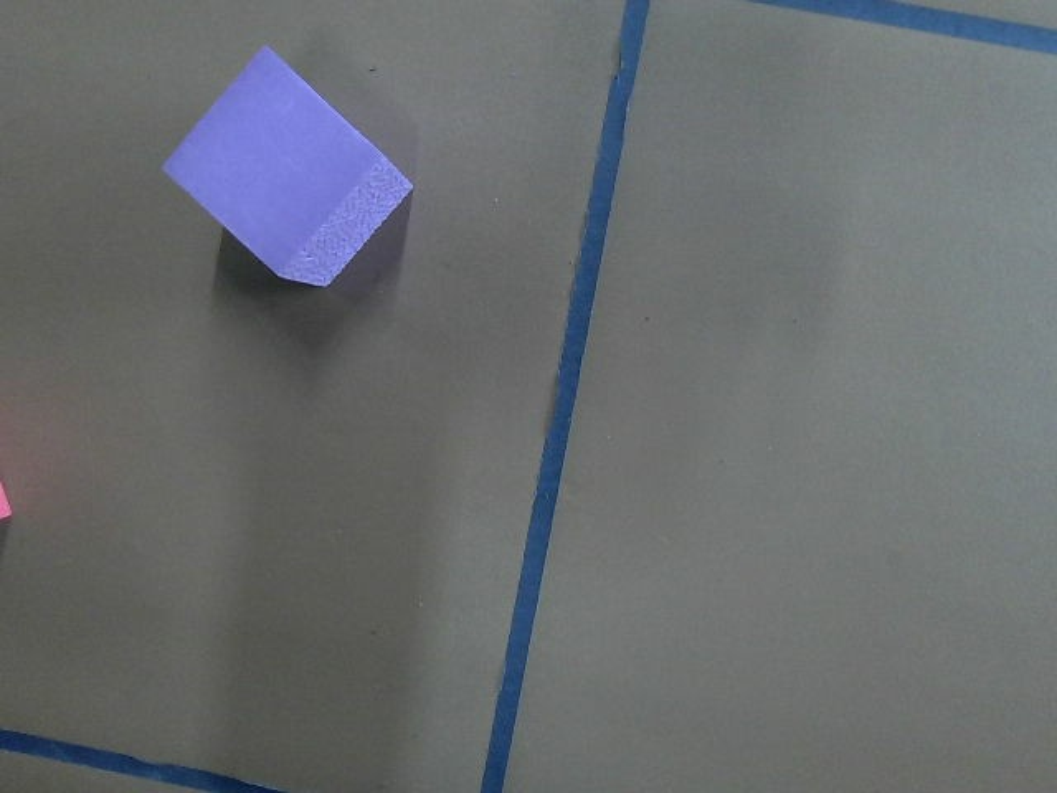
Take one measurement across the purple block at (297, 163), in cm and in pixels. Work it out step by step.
True size ≈ 6.0 cm
Edges: (231, 235), (343, 115)
Size in the image = √((343 − 231)² + (235 − 115)²) = 164 px
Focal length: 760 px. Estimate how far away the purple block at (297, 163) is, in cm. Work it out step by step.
Distance from the camera = focal length × true size / size in the image = 760 × 6.0 / 164 = 27.8 cm
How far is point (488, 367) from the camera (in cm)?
34.2
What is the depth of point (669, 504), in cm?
34.3
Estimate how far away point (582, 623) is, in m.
0.348
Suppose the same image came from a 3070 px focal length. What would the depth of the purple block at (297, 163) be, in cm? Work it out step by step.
Distance from the camera = focal length × true size / size in the image = 3070 × 6.0 / 164 = 112.3 cm
